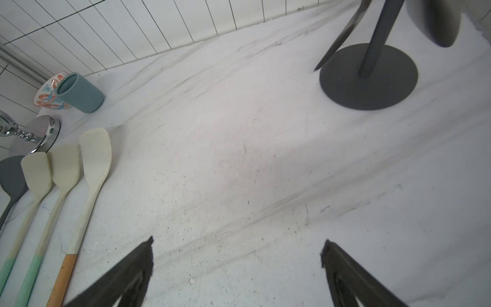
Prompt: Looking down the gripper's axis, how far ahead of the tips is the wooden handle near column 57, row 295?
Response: 86 mm

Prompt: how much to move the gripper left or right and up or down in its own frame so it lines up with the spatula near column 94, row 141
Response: Left by 306 mm and down by 52 mm

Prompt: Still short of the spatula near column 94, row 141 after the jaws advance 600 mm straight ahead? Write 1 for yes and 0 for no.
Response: 0

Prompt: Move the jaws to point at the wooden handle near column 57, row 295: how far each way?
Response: Left by 292 mm and down by 226 mm

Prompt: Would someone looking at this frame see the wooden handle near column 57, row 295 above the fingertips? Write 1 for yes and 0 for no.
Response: 0

